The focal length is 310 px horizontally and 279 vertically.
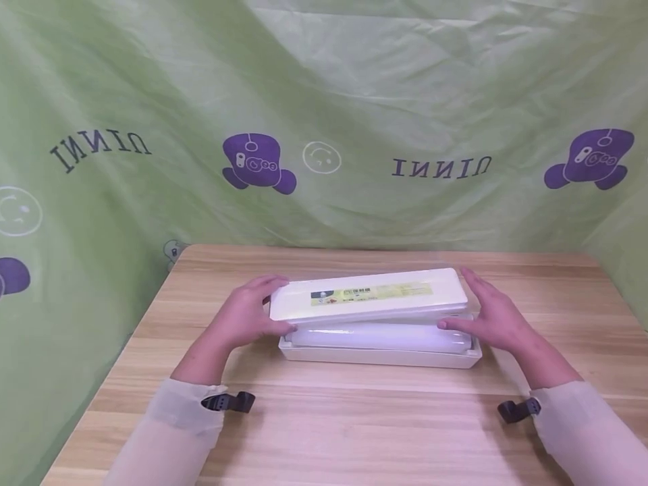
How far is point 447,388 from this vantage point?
20.66 inches

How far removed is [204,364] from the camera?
45.1 centimetres

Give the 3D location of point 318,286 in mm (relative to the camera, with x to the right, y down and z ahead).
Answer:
(-9, 85, 553)

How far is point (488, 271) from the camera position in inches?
27.12

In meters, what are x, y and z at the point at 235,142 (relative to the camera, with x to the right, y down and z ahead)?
(-0.150, -0.189, 0.553)

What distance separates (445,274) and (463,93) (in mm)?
326

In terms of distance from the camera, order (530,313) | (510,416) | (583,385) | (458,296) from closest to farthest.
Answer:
(583,385), (510,416), (458,296), (530,313)

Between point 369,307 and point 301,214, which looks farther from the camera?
point 301,214

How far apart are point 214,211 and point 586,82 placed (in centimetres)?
72.1

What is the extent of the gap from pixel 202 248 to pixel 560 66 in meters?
0.80

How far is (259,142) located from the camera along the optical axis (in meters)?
0.56

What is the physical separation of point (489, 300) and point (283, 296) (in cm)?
33.6

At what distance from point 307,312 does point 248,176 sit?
0.30m

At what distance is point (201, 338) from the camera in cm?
46.8

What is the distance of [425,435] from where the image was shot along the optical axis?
0.47 metres

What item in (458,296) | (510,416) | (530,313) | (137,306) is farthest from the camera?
(137,306)

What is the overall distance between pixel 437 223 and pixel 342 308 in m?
0.31

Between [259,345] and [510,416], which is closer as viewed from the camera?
[510,416]

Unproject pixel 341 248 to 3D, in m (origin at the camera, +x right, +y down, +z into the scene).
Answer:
(0.045, 0.014, 0.777)

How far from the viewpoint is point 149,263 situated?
763 mm

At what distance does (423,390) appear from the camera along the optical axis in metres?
0.53

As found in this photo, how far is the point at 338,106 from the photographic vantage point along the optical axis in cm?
47.7

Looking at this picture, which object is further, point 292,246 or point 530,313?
point 292,246
